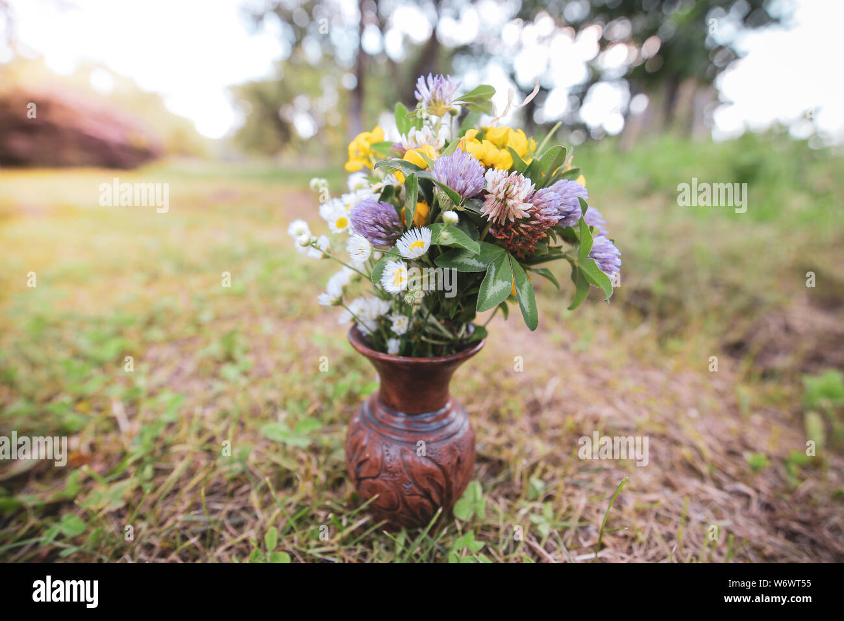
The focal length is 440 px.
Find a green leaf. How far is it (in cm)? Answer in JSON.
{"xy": [525, 295], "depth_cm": 19.1}
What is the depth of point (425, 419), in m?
0.24
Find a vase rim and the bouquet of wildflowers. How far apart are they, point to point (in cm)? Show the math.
Vase rim: pixel (391, 357), depth: about 21.3 cm
Bouquet of wildflowers: pixel (453, 225), depth: about 18.6 cm
Offset in the image plane: about 6.5 cm
Depth offset = 21.3 - 18.6 = 2.7 cm
Straight-line distance = sqrt(offset in the image plane^2 + depth offset^2) = sqrt(6.5^2 + 2.7^2) = 7.0 cm
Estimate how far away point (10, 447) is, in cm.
32.7
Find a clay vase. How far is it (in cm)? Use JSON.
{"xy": [411, 437], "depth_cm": 23.8}
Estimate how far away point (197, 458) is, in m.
0.31
